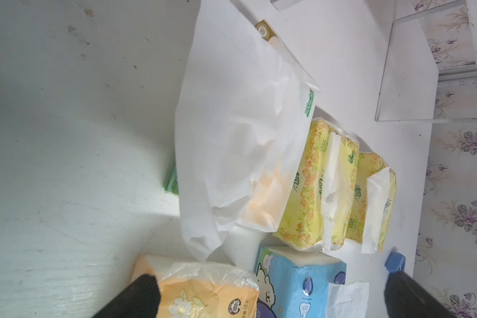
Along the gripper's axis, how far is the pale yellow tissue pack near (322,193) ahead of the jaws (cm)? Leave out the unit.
13.9

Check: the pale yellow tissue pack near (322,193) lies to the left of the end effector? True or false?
False

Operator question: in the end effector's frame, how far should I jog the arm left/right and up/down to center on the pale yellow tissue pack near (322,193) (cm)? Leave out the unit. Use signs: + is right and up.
(5.0, -6.3)

